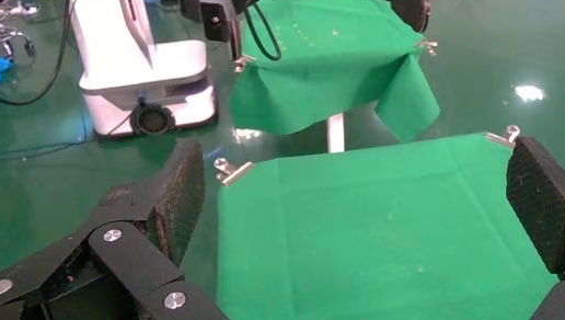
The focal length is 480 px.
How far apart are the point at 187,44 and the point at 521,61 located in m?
1.472

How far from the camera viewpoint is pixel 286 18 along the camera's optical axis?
1.461 meters

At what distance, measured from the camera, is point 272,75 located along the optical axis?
4.151 ft

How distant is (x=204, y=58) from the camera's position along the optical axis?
199.0cm

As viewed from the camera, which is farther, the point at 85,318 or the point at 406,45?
the point at 406,45

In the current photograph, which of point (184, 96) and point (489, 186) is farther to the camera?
point (184, 96)

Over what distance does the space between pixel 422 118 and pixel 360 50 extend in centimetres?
26.4

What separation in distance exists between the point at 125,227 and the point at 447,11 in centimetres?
269.0

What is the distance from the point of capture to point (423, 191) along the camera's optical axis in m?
0.804

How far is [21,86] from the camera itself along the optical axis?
233.4cm

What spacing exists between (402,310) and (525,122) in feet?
4.340

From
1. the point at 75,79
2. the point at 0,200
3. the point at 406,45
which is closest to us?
the point at 406,45

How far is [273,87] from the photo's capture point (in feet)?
4.226

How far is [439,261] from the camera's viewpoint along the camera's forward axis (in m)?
0.682

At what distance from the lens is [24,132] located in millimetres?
2030

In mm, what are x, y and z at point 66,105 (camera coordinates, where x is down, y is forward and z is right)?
(-243, 2185, -947)

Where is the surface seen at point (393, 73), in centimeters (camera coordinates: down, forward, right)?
(-24.6, 132.9, 31.8)

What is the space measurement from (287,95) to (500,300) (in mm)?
828

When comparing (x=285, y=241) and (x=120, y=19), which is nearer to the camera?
(x=285, y=241)

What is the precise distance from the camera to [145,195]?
0.119m

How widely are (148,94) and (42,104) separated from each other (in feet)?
2.052

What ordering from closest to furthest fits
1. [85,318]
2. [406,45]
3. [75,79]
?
1. [85,318]
2. [406,45]
3. [75,79]

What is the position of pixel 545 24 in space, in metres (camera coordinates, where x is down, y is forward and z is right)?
(-0.691, 2.283, 1.347)
